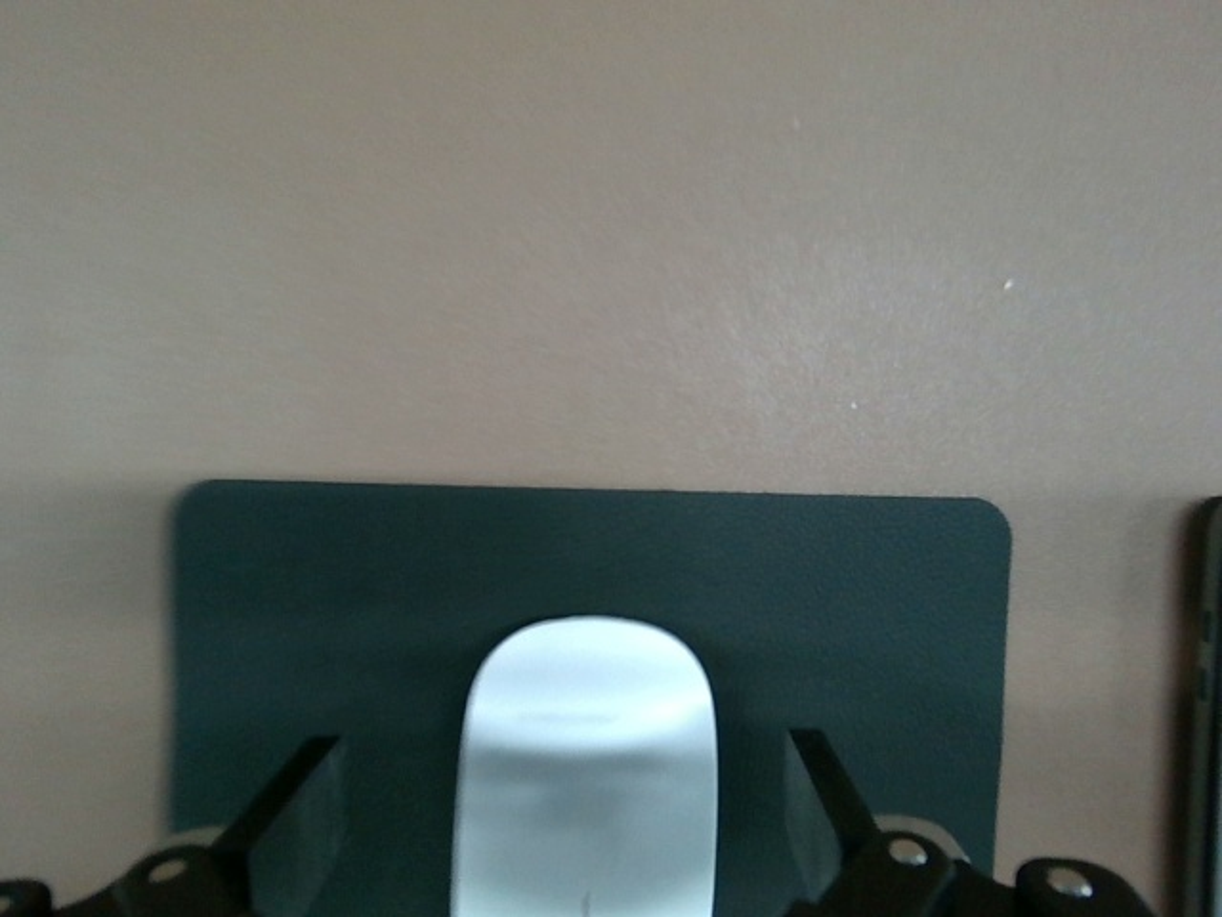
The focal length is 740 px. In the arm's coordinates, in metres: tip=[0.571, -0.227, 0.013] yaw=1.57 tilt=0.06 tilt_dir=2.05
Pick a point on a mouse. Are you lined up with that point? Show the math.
Mouse: pixel (583, 765)
Where the gripper would land: (570, 737)
Error right in the picture ≈ 0.003 m
Error up in the picture ≈ -0.006 m
Picture right, in the arm's axes = (cos(yaw), sin(yaw)) = (cos(1.57), sin(1.57)) = (0.001, 1.000)
Picture up, in the arm's axes = (-sin(yaw), cos(yaw)) = (-1.000, 0.001)
Move = error right · picture right + error up · picture up = 0.003 · (0.001, 1.000) + (-0.006) · (-1.000, 0.001) = (0.006, 0.003) m
New position = tip + move = (0.571, -0.227) + (0.006, 0.003) = (0.577, -0.224) m
Distance to move = √(0.006² + 0.003²) = 0.007 m
Lined up (within 0.02 m)? 0.007 < 0.02, so yes
